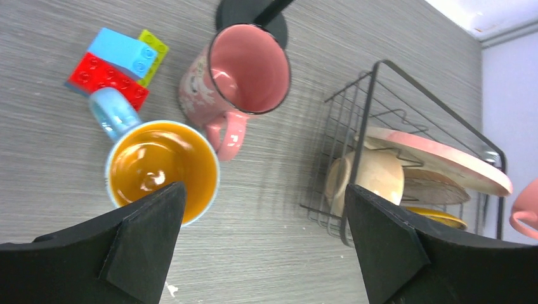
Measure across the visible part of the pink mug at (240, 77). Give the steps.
Real size: about 12.9 cm
Edge pixels: (198, 126), (274, 38)
Apparent size = sqrt((274 - 198)^2 + (126 - 38)^2) = 116 px
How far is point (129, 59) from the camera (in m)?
0.257
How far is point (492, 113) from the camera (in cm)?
75.8
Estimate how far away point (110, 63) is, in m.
0.258
